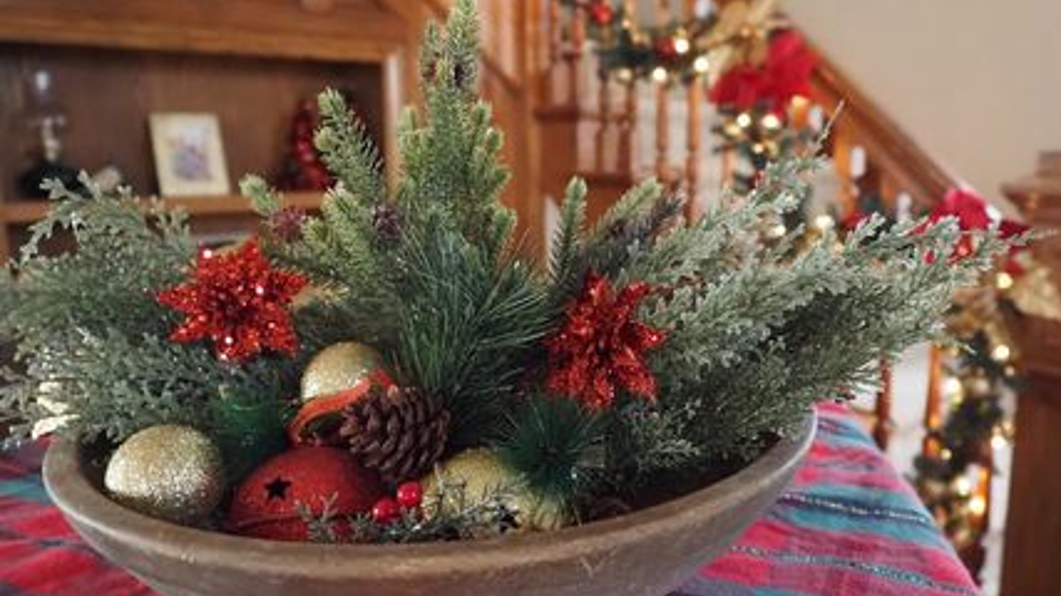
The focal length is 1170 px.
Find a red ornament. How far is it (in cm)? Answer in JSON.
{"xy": [301, 492], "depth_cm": 59.4}
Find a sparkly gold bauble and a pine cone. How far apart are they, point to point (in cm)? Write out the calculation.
Sparkly gold bauble: pixel (490, 485), depth ≈ 58.9 cm
Pine cone: pixel (396, 433), depth ≈ 59.9 cm
Difference across the image ≈ 5.5 cm
Depth difference = 59.9 − 58.9 = 1.0 cm
Total distance = √(difference across the image² + depth difference²) = √(5.5² + 1.0²) = 5.6 cm
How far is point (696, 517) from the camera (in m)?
0.56
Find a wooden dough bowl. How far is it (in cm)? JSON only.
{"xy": [426, 572], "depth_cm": 51.4}
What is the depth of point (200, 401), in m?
0.68
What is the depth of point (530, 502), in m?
0.58
